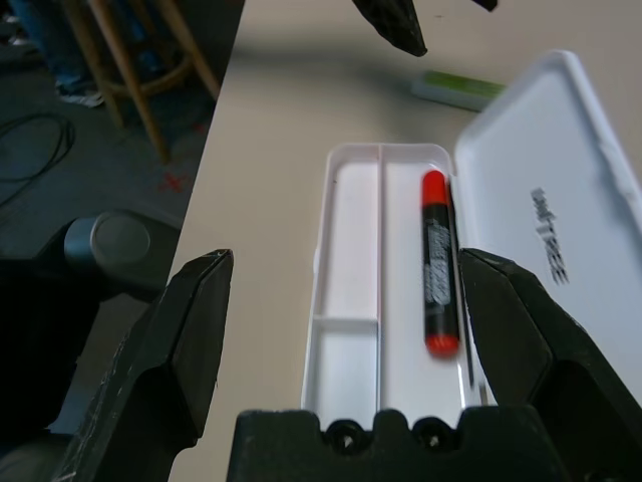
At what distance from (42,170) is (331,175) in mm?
1528

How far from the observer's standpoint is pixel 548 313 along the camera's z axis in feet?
0.278

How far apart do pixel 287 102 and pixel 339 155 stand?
0.258 ft

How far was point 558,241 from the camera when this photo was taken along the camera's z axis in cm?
18.3

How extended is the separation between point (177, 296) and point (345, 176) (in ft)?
0.668

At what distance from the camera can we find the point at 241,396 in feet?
0.675

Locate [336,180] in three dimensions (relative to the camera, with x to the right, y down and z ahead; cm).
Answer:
(1.5, -4.2, 27.8)

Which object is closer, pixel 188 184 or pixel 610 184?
pixel 610 184

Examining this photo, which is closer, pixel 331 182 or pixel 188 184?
pixel 331 182

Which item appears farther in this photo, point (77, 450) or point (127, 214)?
point (127, 214)

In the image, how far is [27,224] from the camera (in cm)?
128.7

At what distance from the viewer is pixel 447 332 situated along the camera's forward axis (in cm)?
20.2

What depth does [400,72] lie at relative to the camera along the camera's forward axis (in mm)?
340

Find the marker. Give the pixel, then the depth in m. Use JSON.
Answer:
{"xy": [437, 267], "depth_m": 0.223}

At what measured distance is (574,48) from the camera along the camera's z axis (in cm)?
33.8

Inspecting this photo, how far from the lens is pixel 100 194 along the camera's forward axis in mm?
1325

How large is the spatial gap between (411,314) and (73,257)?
346mm

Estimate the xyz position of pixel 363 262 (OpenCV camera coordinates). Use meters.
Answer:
(0.029, 0.014, 0.241)
